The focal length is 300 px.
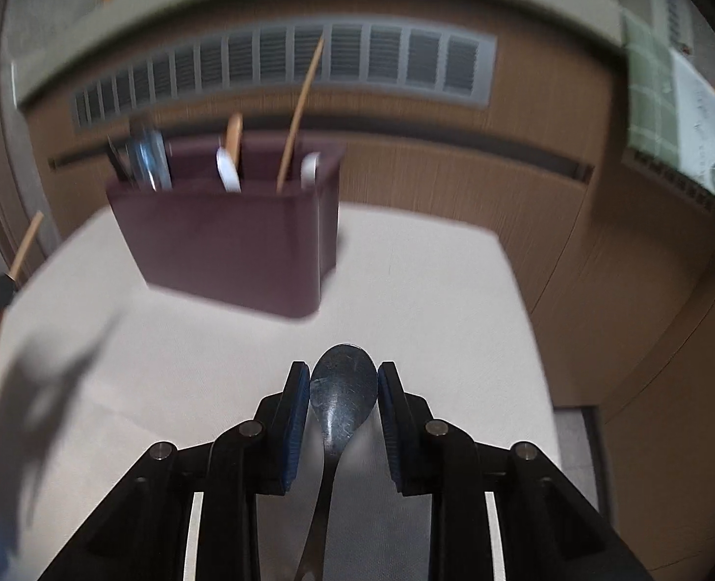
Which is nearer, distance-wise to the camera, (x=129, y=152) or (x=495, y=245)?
(x=129, y=152)

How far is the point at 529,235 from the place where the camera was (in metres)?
0.331

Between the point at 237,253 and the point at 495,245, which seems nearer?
the point at 237,253

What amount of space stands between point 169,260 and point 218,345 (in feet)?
0.265

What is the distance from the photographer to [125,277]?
0.244m

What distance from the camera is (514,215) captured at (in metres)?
0.320

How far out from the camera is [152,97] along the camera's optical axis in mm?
258

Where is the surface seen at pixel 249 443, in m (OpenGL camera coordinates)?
(-0.029, -0.041, -0.070)

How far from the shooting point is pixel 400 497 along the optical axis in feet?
0.430

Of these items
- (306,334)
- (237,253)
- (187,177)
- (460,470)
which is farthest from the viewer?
(187,177)

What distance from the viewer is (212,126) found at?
29.4cm

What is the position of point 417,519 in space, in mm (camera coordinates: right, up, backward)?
(33, -118, -121)

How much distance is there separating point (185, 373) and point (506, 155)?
368 millimetres

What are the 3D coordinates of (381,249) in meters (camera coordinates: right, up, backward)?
(0.023, 0.040, -0.291)

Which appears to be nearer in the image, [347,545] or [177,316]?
[347,545]

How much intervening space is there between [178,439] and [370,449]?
0.376 ft

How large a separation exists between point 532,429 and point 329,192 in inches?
8.09

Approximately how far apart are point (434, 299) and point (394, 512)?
16.6cm

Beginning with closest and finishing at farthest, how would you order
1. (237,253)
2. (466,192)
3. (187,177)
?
(237,253)
(187,177)
(466,192)

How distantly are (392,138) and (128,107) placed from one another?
35.8 centimetres

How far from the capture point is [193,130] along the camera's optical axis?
0.974ft

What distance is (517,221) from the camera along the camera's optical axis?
0.323 m

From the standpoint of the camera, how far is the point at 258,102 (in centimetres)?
27.1
